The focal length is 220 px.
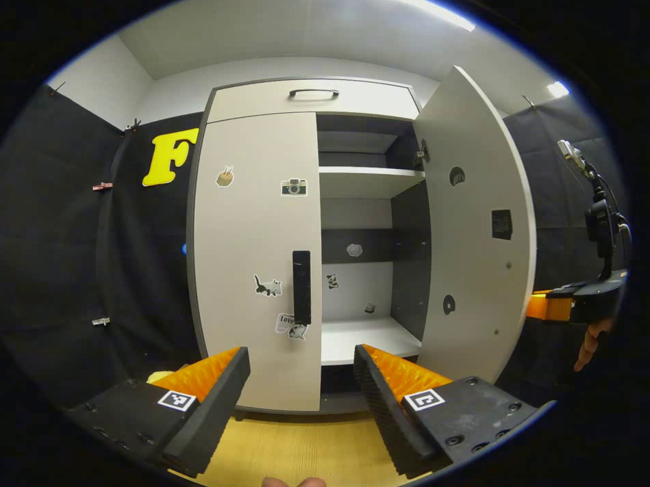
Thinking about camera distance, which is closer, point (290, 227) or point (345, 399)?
point (290, 227)

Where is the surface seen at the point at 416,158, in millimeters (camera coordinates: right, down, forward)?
(210, -214, 428)

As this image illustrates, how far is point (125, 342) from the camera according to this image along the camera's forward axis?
2.045 ft

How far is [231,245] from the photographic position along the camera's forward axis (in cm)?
38.5

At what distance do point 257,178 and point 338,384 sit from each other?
0.678m

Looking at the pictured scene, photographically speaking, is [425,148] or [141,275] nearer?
[425,148]

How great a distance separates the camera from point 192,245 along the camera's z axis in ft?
1.234

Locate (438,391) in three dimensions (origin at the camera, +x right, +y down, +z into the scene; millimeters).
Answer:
(53, 73, 66)

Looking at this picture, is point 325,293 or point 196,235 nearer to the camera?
point 196,235

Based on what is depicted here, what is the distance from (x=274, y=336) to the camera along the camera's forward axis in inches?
15.43

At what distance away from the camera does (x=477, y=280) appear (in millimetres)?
266

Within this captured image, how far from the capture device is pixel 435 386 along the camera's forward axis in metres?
0.076

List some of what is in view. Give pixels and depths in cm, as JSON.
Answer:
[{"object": "cabinet", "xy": [370, 237], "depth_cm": 71.2}]

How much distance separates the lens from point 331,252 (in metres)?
0.709

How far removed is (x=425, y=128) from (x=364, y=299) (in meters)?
0.601

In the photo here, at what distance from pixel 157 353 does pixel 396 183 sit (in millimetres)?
1251

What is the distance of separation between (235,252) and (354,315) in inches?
19.65

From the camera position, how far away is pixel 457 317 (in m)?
0.306
